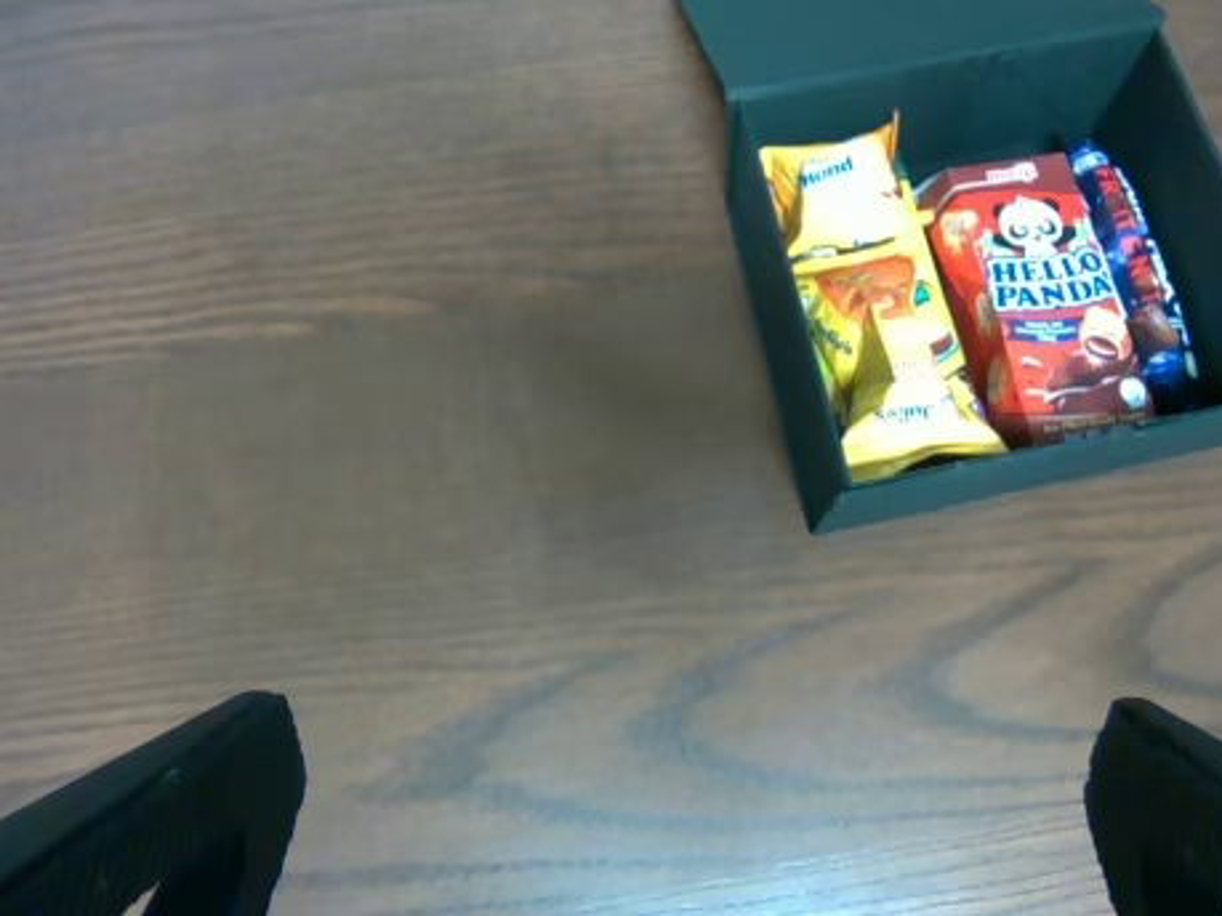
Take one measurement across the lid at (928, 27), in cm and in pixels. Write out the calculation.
Real span ≈ 20.9 cm
Endpoints: (693, 27), (1156, 27)
Apparent span = 1156 − 693 = 463 px
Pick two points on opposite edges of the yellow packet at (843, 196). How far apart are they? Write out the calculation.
Real span ≈ 4.7 cm
Endpoints: (831, 145), (856, 248)
Apparent span = √((856 − 831)² + (248 − 145)²) = 106 px
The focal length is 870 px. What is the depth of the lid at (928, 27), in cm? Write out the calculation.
Depth = focal length × real span / apparent span = 870 × 20.9 / 463 = 39.3 cm
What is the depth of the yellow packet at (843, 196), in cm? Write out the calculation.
Depth = focal length × real span / apparent span = 870 × 4.7 / 106 = 38.6 cm
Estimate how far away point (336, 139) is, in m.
0.46
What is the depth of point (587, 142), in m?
0.46
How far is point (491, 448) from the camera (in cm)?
41.0
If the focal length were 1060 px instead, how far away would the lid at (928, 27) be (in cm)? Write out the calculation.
Depth = focal length × real span / apparent span = 1060 × 20.9 / 463 = 47.8 cm
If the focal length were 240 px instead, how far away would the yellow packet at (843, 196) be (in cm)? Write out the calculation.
Depth = focal length × real span / apparent span = 240 × 4.7 / 106 = 10.6 cm
